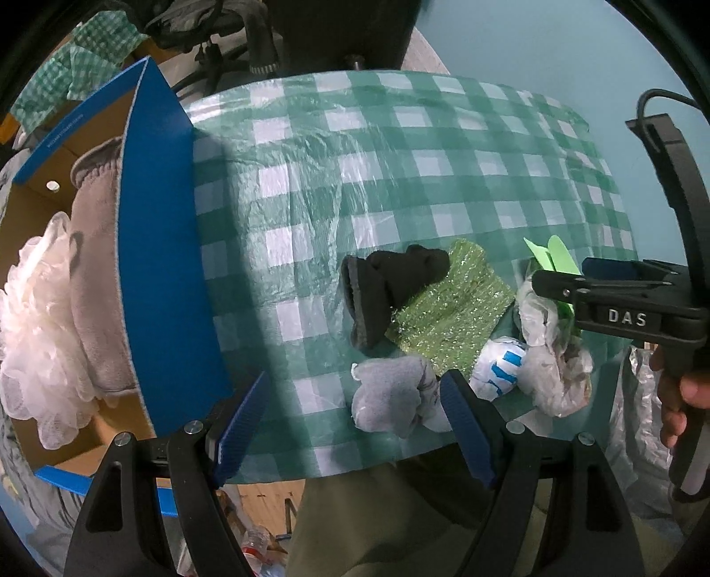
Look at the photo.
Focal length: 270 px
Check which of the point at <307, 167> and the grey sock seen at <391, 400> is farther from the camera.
The point at <307, 167>, I'd say.
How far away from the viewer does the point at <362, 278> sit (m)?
I'd say 0.167 meters.
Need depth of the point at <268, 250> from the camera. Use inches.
Maybe 8.0 inches.
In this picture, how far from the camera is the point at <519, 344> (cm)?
17.3 centimeters from the camera.
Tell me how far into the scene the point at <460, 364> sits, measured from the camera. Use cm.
Roughly 17.6 centimeters.
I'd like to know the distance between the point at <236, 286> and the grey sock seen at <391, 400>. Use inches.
My estimate is 5.6 inches.
